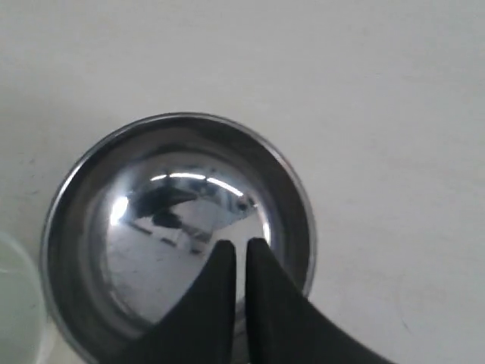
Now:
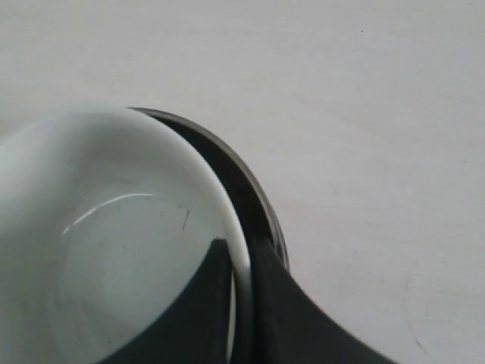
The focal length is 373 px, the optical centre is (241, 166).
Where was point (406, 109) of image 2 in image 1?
[412, 143]
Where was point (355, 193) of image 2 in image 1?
[363, 205]
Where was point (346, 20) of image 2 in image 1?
[370, 64]
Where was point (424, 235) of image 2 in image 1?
[416, 245]
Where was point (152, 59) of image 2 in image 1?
[205, 75]
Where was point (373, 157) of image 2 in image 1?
[382, 178]
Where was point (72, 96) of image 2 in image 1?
[135, 97]
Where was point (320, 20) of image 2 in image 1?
[348, 61]
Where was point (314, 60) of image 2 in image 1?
[341, 93]
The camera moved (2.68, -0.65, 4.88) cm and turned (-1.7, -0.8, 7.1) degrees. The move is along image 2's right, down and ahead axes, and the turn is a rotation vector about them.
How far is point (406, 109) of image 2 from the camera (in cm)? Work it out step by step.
Same point in image 1: (412, 143)
Lens distortion: small
With the camera's turn undone = (412, 143) rotated by (1.7, 0.8, -7.1) degrees = (414, 110)
Shift in x = 414 - 406 = 8 px, too small to triangulate
Depth by eye ≈ 22.2 cm
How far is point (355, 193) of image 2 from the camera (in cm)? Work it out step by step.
Same point in image 1: (363, 205)
Lens distortion: small
With the camera's turn undone = (363, 205) rotated by (1.7, 0.8, -7.1) degrees = (372, 178)
Shift in x = 372 - 355 = 17 px
Pixels from centre = 372 - 241 = 131 px
Depth = (focal length × move right - pixels from centre × move ahead) / shift = (373 × 2.68 - 131 × 4.88) / 17 = (999.64 - 639.28) / 17 = 360.36 / 17 = 21.2 cm
